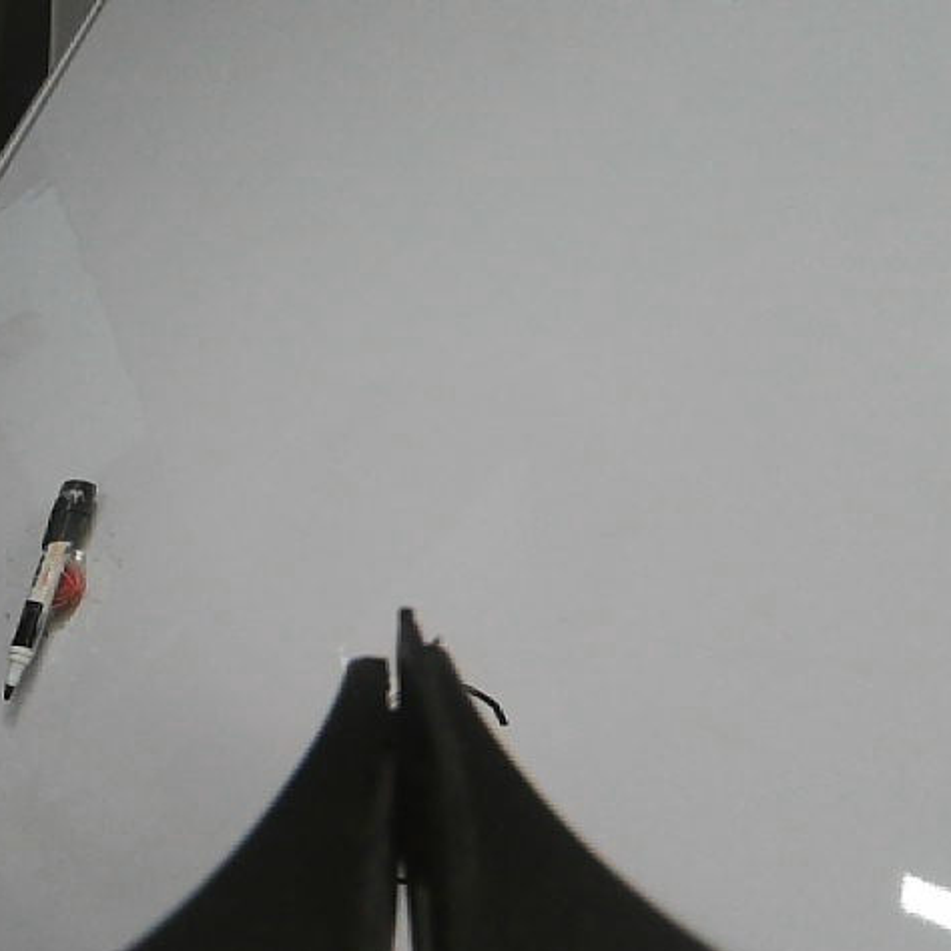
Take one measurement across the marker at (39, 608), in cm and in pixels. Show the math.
True size ≈ 13.8 cm
Edges: (10, 696), (82, 481)
Size in the image = √((82 - 10)² + (696 - 481)²) = 227 px
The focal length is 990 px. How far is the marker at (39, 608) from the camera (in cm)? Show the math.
Depth = focal length × true size / size in the image = 990 × 13.8 / 227 = 60.2 cm
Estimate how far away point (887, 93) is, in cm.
48.6
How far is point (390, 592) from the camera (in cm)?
51.7
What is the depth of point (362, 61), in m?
0.70
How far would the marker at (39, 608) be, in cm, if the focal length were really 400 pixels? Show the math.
Depth = focal length × true size / size in the image = 400 × 13.8 / 227 = 24.3 cm
